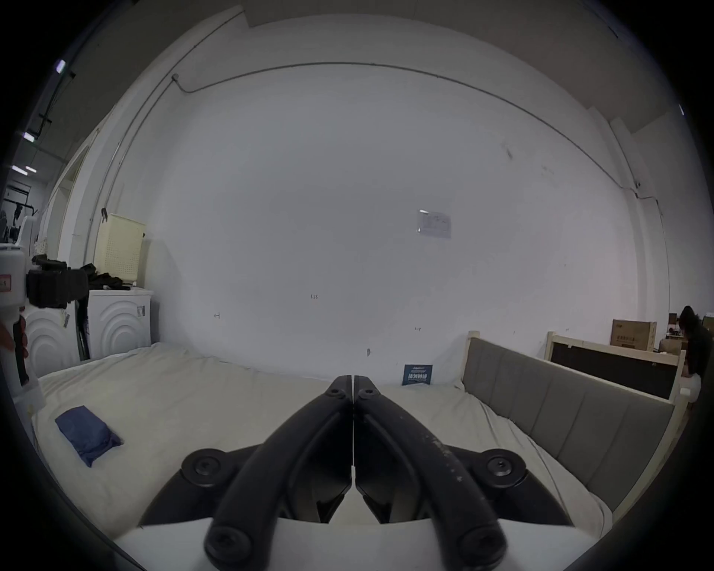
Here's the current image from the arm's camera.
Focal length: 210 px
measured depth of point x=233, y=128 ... 118.8 centimetres
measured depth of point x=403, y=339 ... 116.0 centimetres
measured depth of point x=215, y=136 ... 118.6 centimetres
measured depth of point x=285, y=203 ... 117.4 centimetres
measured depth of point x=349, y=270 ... 117.0 centimetres
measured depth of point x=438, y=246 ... 118.6 centimetres
